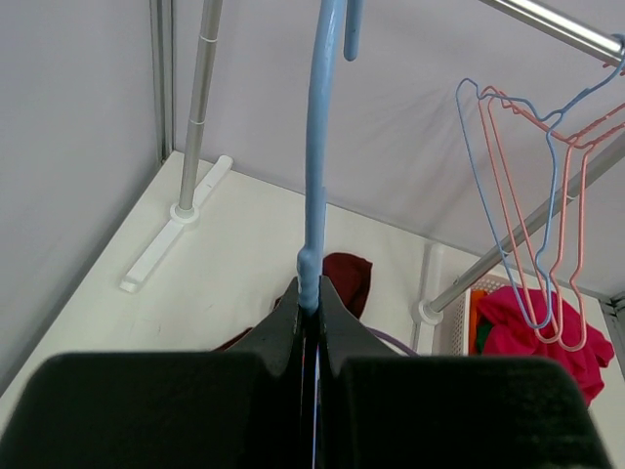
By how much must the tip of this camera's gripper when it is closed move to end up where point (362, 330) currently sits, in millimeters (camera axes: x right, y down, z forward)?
(13, 5, -57)

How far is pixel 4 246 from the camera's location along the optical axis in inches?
17.42

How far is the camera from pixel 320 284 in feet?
0.44

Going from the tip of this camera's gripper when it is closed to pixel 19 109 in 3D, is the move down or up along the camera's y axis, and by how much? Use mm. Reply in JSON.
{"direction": "up", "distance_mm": 151}

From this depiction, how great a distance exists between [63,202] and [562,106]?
0.80m

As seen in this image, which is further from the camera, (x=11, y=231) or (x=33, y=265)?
(x=33, y=265)

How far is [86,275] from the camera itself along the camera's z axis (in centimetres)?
64.8

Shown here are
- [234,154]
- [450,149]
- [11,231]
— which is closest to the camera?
[11,231]

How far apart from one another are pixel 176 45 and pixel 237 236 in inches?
14.33

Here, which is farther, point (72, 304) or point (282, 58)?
point (282, 58)

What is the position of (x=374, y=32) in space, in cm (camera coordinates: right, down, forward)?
(9.3, -32.3, 59.7)

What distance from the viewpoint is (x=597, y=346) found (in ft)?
2.25

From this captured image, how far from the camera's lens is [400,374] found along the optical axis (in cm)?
3.3

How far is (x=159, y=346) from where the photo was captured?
602 millimetres

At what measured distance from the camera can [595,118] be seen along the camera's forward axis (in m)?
0.64

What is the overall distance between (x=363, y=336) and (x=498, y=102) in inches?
27.02

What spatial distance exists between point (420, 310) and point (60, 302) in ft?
2.09

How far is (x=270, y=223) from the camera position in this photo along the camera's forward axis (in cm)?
80.7

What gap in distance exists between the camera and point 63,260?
59.0 cm

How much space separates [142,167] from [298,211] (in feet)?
1.11

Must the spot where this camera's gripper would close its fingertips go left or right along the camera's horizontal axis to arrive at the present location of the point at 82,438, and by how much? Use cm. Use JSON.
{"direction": "left", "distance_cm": 1.6}

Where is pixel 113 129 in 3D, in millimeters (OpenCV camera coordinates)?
(-328, -176, 615)

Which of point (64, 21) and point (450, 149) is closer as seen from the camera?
point (64, 21)

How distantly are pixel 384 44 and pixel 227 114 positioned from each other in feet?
1.10

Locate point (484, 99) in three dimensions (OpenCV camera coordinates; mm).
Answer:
(290, -237, 649)

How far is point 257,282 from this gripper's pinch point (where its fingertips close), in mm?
581

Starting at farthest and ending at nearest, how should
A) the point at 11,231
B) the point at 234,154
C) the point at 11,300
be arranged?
the point at 234,154 → the point at 11,300 → the point at 11,231
